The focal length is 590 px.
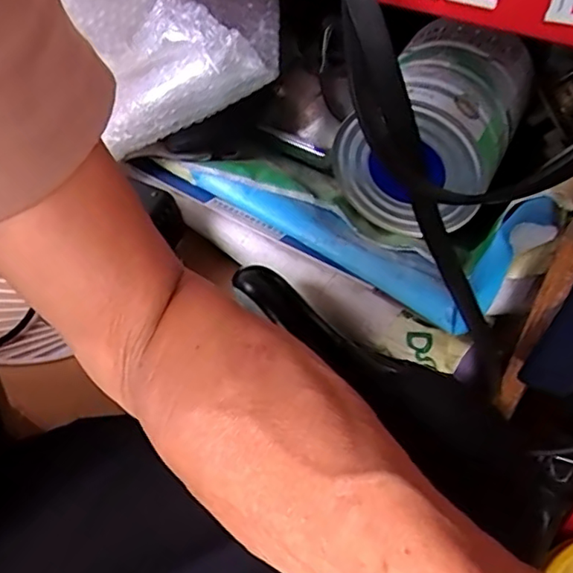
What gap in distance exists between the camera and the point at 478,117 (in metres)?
0.445

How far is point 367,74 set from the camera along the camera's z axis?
1.042 ft

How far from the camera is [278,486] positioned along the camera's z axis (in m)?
0.179

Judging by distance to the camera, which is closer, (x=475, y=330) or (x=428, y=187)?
(x=428, y=187)

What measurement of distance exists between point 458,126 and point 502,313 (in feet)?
0.484

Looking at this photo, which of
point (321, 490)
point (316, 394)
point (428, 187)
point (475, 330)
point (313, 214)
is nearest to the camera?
point (321, 490)

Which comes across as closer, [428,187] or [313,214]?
[428,187]

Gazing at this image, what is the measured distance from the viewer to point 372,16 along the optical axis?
0.302 meters

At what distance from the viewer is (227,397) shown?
0.667 ft

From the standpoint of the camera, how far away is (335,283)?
0.488 m

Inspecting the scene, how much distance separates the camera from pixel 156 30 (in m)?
0.465

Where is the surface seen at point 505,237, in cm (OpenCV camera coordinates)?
(15.3, -3.4, 41.2)

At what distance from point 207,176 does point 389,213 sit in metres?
0.172

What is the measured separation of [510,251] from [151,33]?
1.058 ft

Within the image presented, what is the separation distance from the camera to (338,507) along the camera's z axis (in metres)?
0.161

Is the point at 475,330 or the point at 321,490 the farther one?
the point at 475,330

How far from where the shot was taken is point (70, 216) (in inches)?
8.20

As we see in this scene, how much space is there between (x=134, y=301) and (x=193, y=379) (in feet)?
0.136

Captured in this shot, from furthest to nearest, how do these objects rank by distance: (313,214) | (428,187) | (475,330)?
(313,214), (475,330), (428,187)

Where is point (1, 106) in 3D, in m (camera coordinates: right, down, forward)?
(-0.090, -0.057, 0.186)

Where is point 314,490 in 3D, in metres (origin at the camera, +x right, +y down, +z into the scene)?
(0.008, 0.059, 0.170)

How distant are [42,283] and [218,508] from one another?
0.335 feet

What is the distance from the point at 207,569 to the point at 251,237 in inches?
13.02
